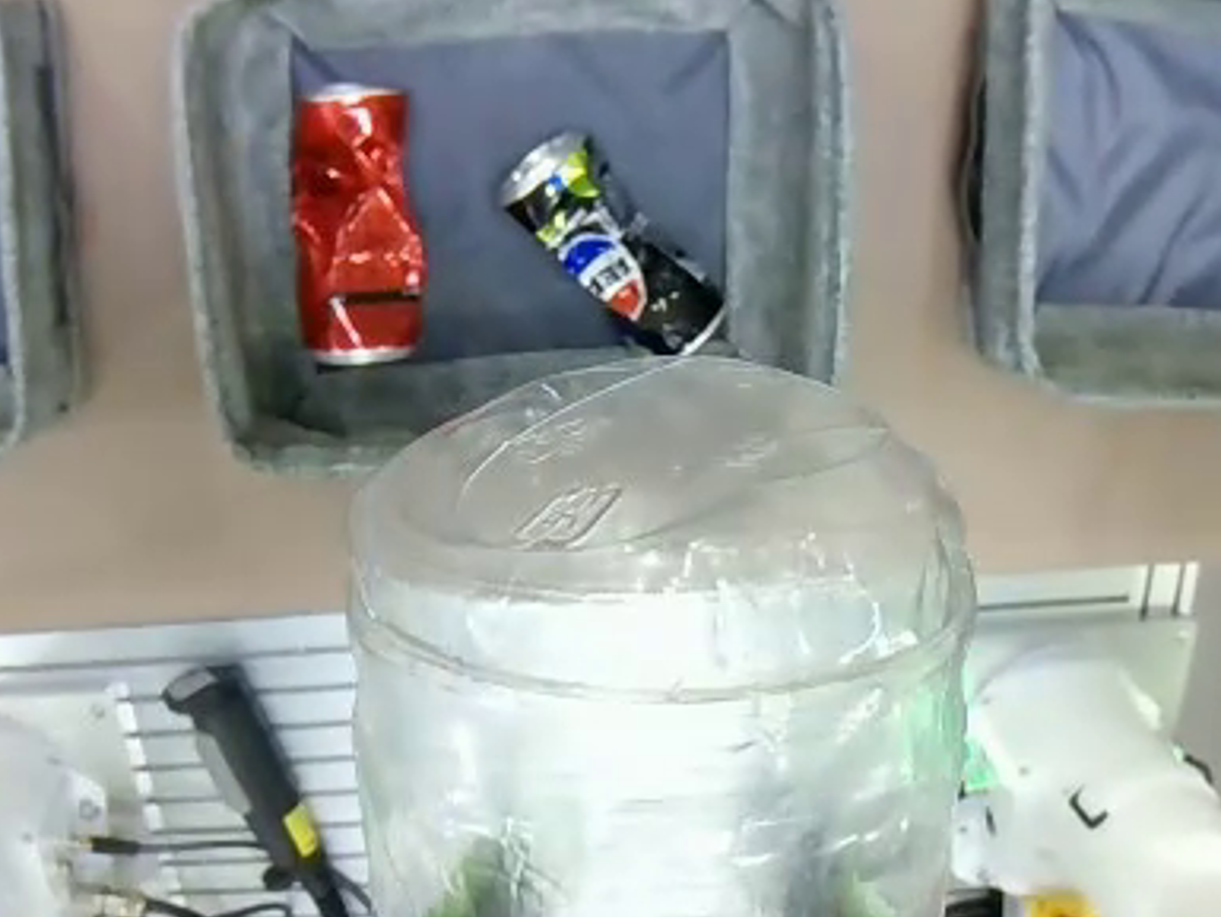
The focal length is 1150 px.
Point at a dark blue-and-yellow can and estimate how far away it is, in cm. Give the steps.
Location: (604, 236)
Edge pixels: (527, 153), (706, 342)
Size in the image = sqrt((706 - 527)**2 + (342 - 153)**2) = 260 px
True size ~ 11.8 cm
Depth = focal length * true size / size in the image = 1150 * 11.8 / 260 = 52.2 cm
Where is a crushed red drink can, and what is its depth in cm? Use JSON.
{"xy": [356, 223], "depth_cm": 48.9}
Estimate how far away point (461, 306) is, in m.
0.55
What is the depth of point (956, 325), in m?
0.57
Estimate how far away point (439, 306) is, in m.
0.55
